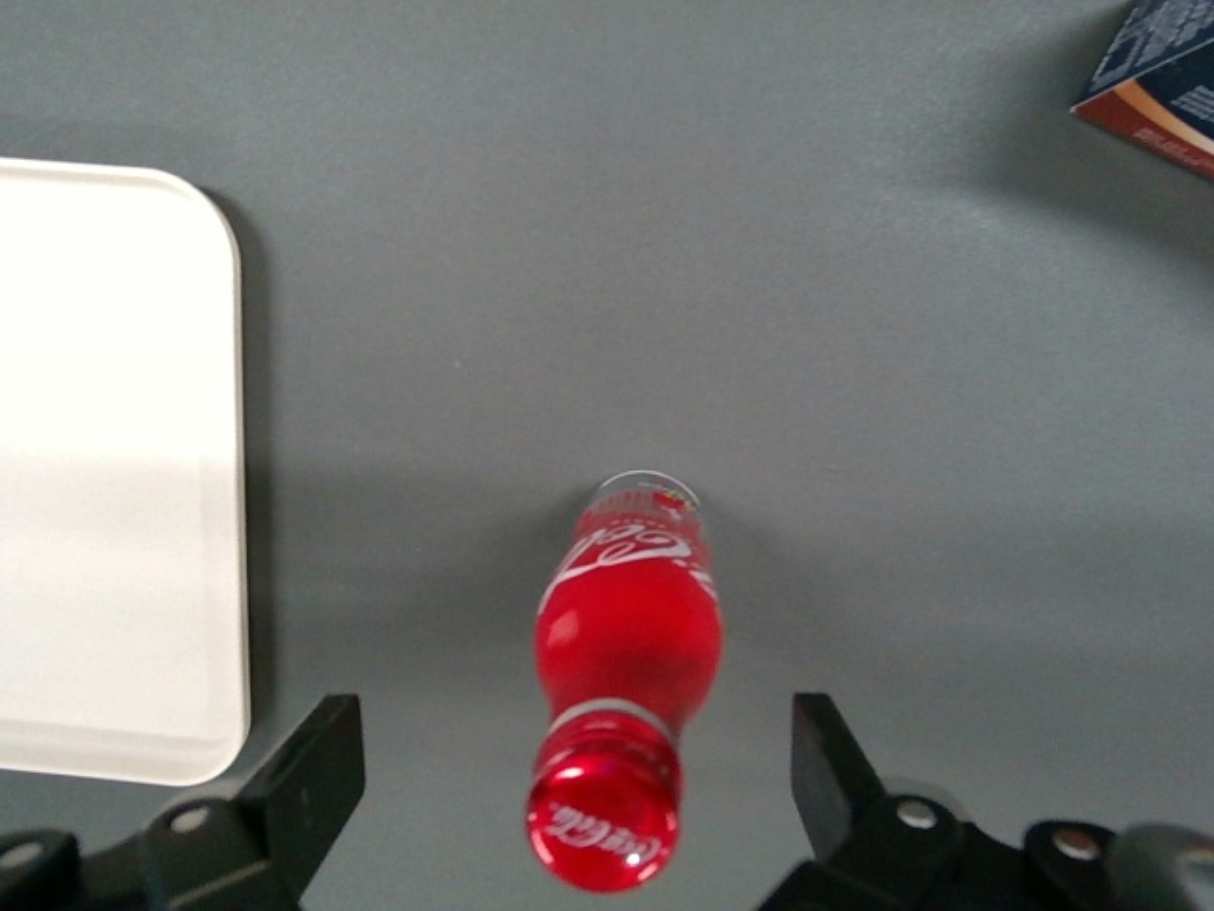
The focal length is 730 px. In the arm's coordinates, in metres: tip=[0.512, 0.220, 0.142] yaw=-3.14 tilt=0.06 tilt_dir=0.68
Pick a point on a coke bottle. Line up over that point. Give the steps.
Coke bottle: at (623, 705)
Where the gripper would land: (570, 707)
Error right in the picture ≈ 0.012 m
Error up in the picture ≈ 0.005 m
Picture right, in the arm's axes = (cos(yaw), sin(yaw)) = (cos(-3.14), sin(-3.14)) = (-1.000, -0.002)
Picture up, in the arm's axes = (-sin(yaw), cos(yaw)) = (0.002, -1.000)
Move = error right * picture right + error up * picture up = 0.012 * (-1.000, -0.002) + 0.005 * (0.002, -1.000) = (-0.012, -0.005) m
New position = tip + move = (0.512, 0.220) + (-0.012, -0.005) = (0.500, 0.215) m
Length of the move = sqrt((-0.012)^2 + (-0.005)^2) = 0.013 m
Lined up before moving (within 0.02 m)? 0.013 < 0.02, so yes
